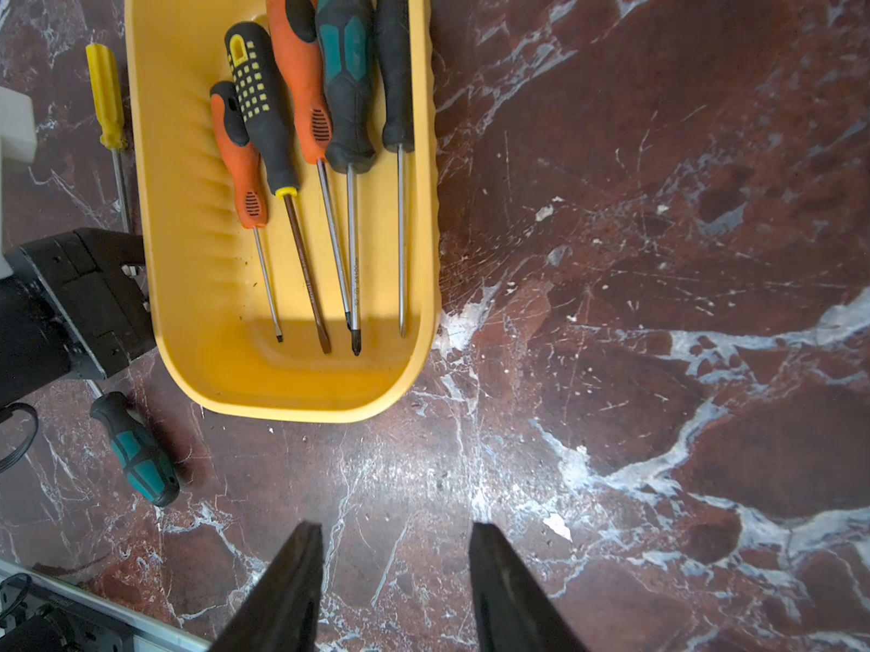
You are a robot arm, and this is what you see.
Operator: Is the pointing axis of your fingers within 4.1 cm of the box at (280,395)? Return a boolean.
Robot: False
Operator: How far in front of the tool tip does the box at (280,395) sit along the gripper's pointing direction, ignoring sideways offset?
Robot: About 10.1 cm.
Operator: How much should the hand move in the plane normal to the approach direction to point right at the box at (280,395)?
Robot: Left: 6.3 cm; down: 3.2 cm.
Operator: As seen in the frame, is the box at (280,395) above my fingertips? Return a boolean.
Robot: True.
